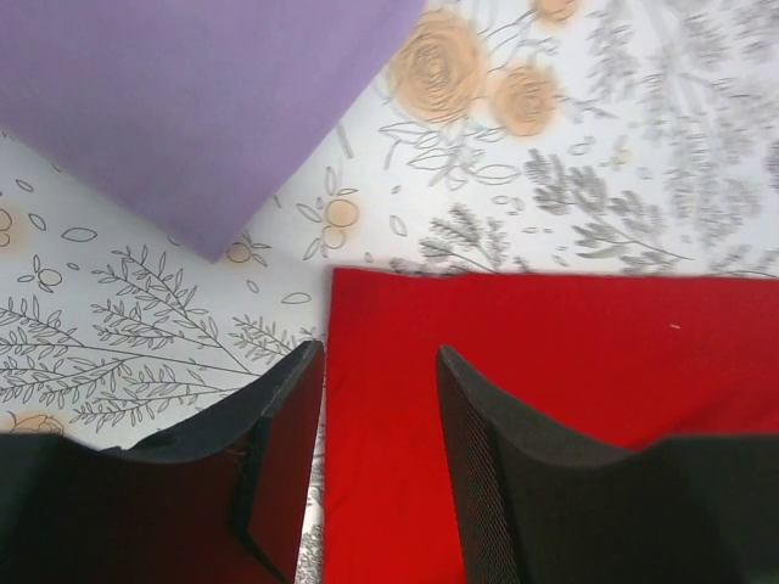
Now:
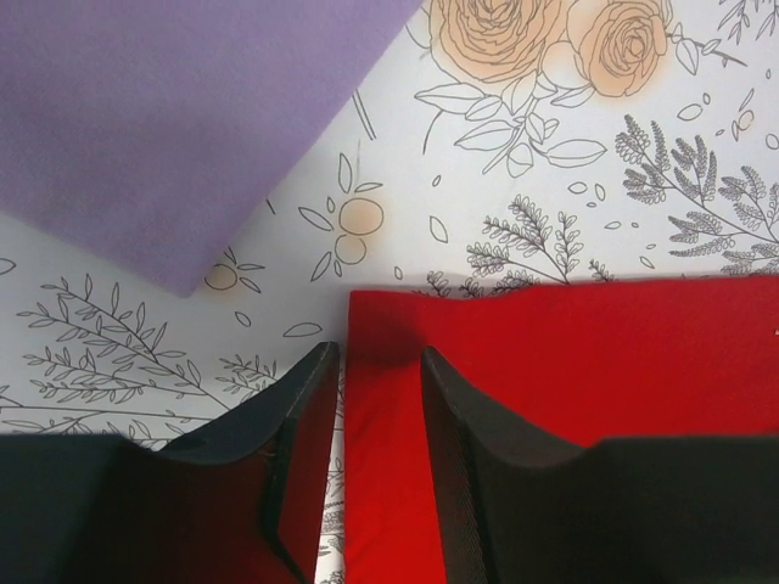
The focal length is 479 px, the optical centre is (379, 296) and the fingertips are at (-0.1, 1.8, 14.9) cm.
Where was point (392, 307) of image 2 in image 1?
[365, 283]
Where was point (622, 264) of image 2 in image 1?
[541, 261]
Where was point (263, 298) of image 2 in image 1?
[268, 271]
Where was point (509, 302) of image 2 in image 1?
[455, 286]
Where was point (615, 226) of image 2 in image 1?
[532, 231]
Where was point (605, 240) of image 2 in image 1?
[525, 241]
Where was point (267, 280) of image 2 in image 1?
[272, 257]
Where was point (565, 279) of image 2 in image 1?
[496, 270]
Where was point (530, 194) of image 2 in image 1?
[466, 202]
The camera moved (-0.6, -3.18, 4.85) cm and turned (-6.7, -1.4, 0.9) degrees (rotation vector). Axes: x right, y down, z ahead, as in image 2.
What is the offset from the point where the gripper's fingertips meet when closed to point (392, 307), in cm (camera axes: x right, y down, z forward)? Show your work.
Same point in image 1: (365, 283)
Lens distortion: small
Corrected for the turn = (365, 283) rotated by (6.7, 1.4, -0.9) degrees = (376, 227)
Disparity in y = 227 - 307 = -80 px
Pixels from centre = 227 - 296 = -69 px
Depth = (focal length * move down - pixels from centre * move ahead) / disparity = (479 * (-3.18) - (-69) * 4.85) / (-80) = (-1523.22 - (-334.65)) / (-80) = -1188.57 / (-80) = 14.9 cm
Right of the camera = (x - centre x) * depth / focal length = (392 - 379) * 14.9 / 479 = 0.4 cm
Down from the camera = (y - centre y) * depth / focal length = (307 - 296) * 14.9 / 479 = 0.3 cm
Offset = (right, down, depth) - fingertips = (0.4, 0.3, 14.9) - (-0.1, 1.8, 14.9) = (0.5, -1.5, 0.0) cm
Between the fingers? maybe
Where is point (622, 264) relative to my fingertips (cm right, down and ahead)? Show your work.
Same point in image 1: (541, 261)
Lens distortion: small
Corrected for the turn = (541, 261) rotated by (6.7, 1.4, -0.9) degrees = (556, 201)
Disparity in x = 556 - 622 = -66 px
Pixels from centre = 556 - 379 = 177 px
Depth = (focal length * move right - pixels from centre * move ahead) / disparity = (479 * (-0.6) - 177 * 4.85) / (-66) = (-287.4 - 858.45) / (-66) = -1145.85 / (-66) = 17.4 cm
Right of the camera = (x - centre x) * depth / focal length = (622 - 379) * 17.4 / 479 = 8.8 cm
Down from the camera = (y - centre y) * depth / focal length = (264 - 296) * 17.4 / 479 = -1.2 cm
Offset = (right, down, depth) - fingertips = (8.8, -1.2, 17.4) - (-0.1, 1.8, 14.9) = (8.9, -3.0, 2.5) cm
Between the fingers? no
